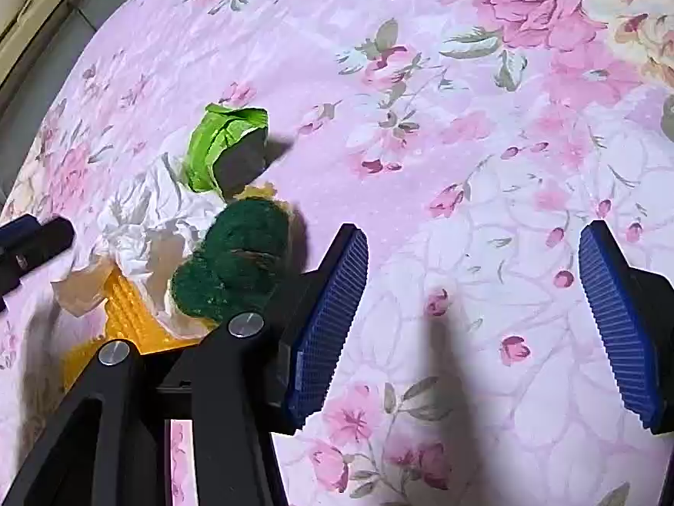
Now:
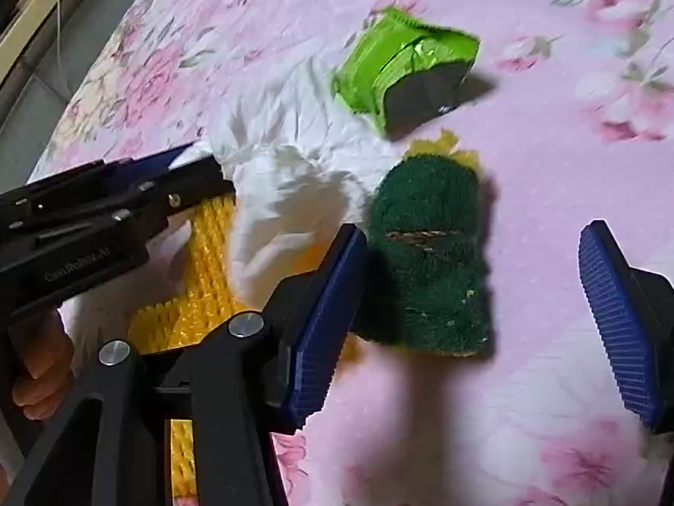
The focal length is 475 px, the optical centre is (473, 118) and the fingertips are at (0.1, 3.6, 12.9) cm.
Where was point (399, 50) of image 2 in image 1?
[217, 133]
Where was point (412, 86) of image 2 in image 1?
[232, 158]
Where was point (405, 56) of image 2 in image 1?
[221, 136]
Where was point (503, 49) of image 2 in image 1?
[301, 117]
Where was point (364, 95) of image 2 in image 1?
[202, 173]
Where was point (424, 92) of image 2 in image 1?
[243, 160]
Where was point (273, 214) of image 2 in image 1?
[149, 273]
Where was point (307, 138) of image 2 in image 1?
[164, 211]
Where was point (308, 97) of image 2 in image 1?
[165, 180]
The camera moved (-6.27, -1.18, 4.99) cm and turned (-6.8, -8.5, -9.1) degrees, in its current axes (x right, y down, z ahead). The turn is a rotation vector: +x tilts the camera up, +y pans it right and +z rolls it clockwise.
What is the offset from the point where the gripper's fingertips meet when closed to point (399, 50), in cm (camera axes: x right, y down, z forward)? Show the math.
In image 1: (217, 133)
Lens distortion: too large to triangulate
Estimated depth ≈ 17.5 cm
Right of the camera = (x - centre x) * depth / focal length = (399 - 473) * 17.5 / 475 = -2.7 cm
Down from the camera = (y - centre y) * depth / focal length = (50 - 118) * 17.5 / 475 = -2.5 cm
From the fingertips = (right, down, depth) - fingertips = (-2.7, -2.5, 17.5) - (0.1, 3.6, 12.9) = (-2.8, -6.1, 4.6) cm
Would closing now pinch that exact spot? no
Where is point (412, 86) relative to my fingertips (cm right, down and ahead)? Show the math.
In image 1: (232, 158)
Lens distortion: too large to triangulate
Estimated depth ≈ 17.4 cm
Right of the camera = (x - centre x) * depth / focal length = (412 - 473) * 17.4 / 475 = -2.2 cm
Down from the camera = (y - centre y) * depth / focal length = (86 - 118) * 17.4 / 475 = -1.2 cm
From the fingertips = (right, down, depth) - fingertips = (-2.2, -1.2, 17.4) - (0.1, 3.6, 12.9) = (-2.3, -4.8, 4.5) cm
Would closing now pinch that exact spot? no
